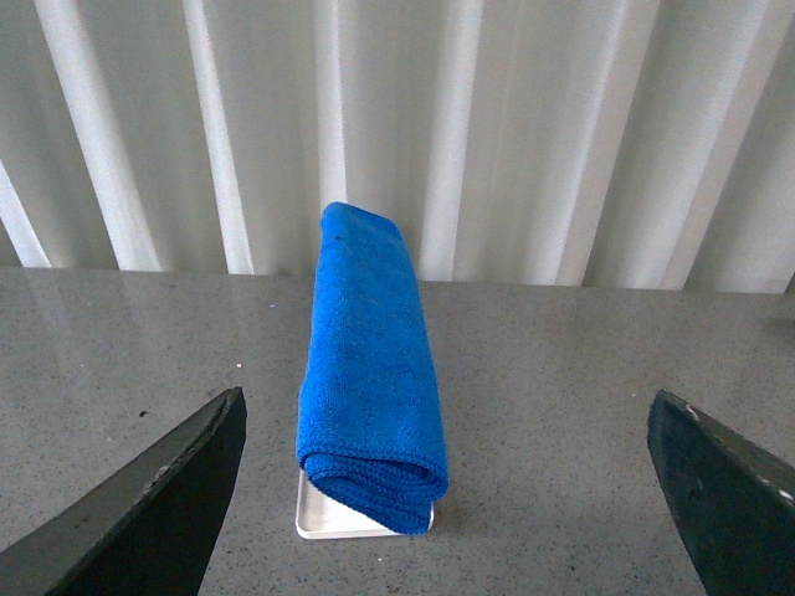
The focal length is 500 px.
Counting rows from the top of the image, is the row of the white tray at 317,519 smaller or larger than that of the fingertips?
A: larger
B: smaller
A: larger

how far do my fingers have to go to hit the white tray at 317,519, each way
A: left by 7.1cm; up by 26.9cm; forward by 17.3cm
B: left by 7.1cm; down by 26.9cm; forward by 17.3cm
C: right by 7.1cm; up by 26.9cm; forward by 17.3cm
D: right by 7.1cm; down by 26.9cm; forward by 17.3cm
B: left by 7.1cm; down by 26.9cm; forward by 17.3cm

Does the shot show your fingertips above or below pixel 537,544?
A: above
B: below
A: above

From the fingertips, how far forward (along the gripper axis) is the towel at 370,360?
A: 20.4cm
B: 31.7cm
A: 20.4cm

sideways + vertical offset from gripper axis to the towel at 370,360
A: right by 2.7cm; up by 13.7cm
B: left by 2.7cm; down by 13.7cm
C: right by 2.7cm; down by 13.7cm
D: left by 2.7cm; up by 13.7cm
B: left by 2.7cm; down by 13.7cm

